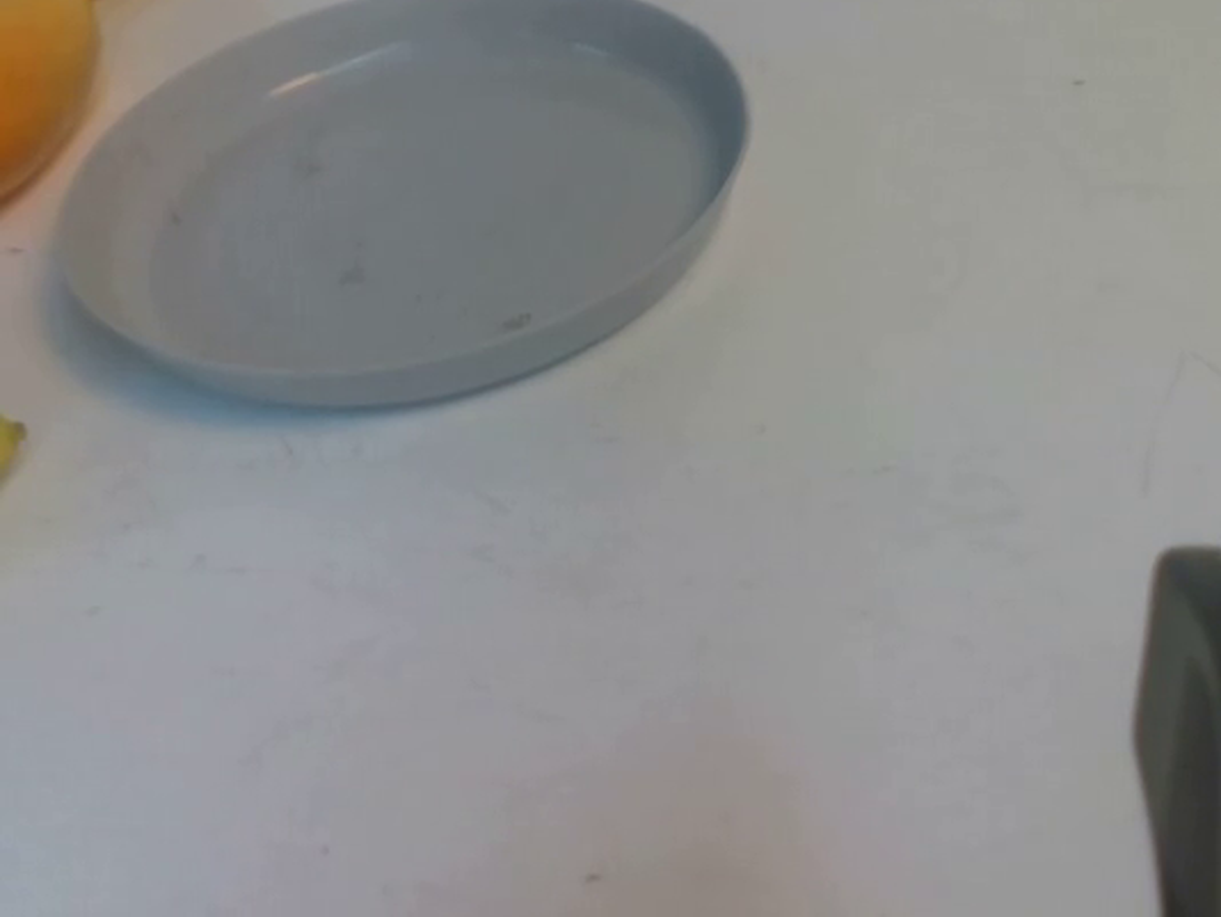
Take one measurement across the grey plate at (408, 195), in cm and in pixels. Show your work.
Physical span: about 18.3 cm
Edge pixels: (64, 276), (744, 119)
Span in the image = sqrt((744 - 64)^2 + (276 - 119)^2) = 698 px
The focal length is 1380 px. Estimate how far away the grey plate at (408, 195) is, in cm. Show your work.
Distance = focal length * physical span / span in the image = 1380 * 18.3 / 698 = 36.2 cm
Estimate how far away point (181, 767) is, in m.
0.264
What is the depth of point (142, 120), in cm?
40.6
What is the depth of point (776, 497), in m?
0.300
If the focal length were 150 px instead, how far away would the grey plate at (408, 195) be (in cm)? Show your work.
Distance = focal length * physical span / span in the image = 150 * 18.3 / 698 = 3.9 cm
